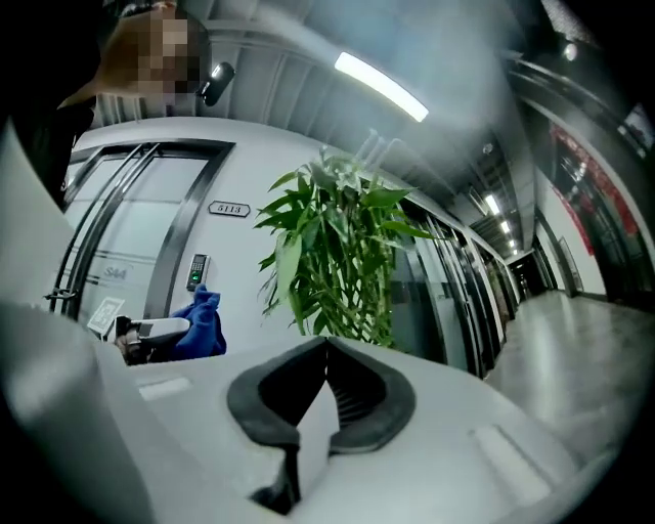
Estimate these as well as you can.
### Which sits in front relative to the camera, the spot at pixel (410, 172) or the spot at pixel (207, 345)?
[a] the spot at pixel (207, 345)
[b] the spot at pixel (410, 172)
a

### Range to the spot at pixel (441, 195)?
[a] 2.70 m
[b] 1.29 m
a

### For the spot at pixel (415, 184) and the spot at pixel (423, 139), how much farther from the camera is the first?
[a] 1.49 m
[b] 0.80 m
b

### closer to camera: the spot at pixel (397, 160) or the spot at pixel (278, 128)?
[a] the spot at pixel (278, 128)
[b] the spot at pixel (397, 160)
a

### How far is the spot at pixel (278, 128) away from the spot at pixel (423, 139)?
[a] 0.98 m
[b] 0.22 m
[c] 2.08 m
[d] 0.46 m
c

### Estimate the distance that separates the spot at pixel (415, 184) and the spot at pixel (207, 345).
[a] 3.39 m
[b] 2.38 m
[c] 1.67 m
a

